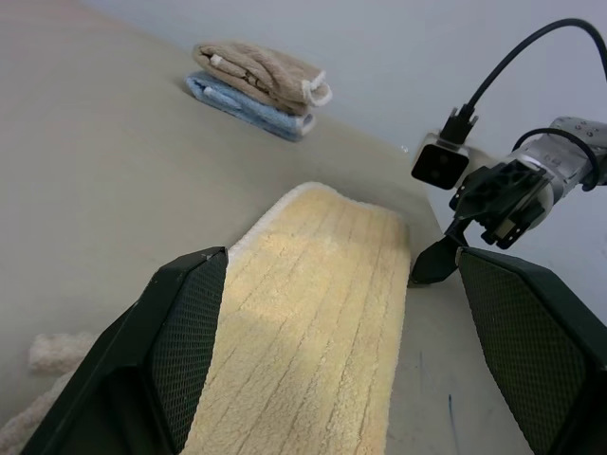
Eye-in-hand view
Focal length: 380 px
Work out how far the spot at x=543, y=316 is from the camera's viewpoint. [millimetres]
It's 67 millimetres away.
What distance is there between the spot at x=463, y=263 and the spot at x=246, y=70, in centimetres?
41.7 centimetres or so.
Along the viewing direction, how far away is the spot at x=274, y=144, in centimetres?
Roughly 46.1 centimetres.
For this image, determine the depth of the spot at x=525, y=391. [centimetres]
I'd estimate 7.2 centimetres.
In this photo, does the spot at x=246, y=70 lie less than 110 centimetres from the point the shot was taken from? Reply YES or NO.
YES.
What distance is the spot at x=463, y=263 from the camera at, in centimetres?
That's 10.3 centimetres.
